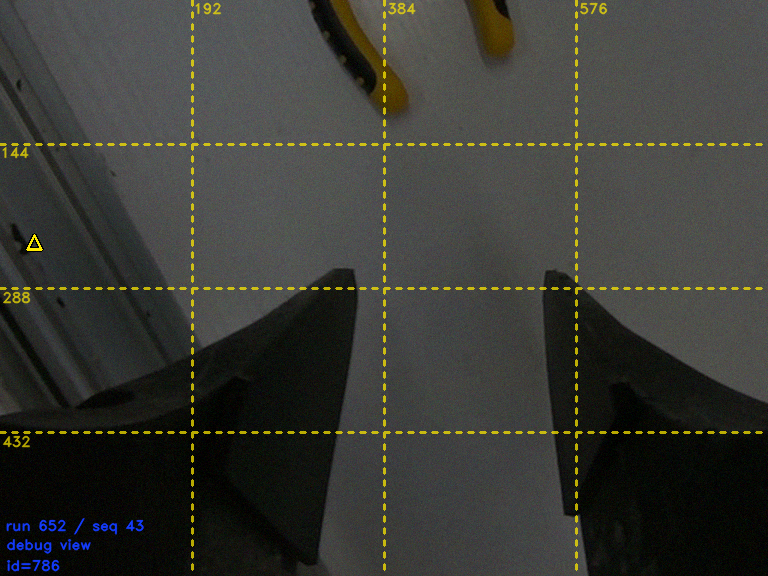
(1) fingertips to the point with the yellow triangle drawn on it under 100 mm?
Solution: No
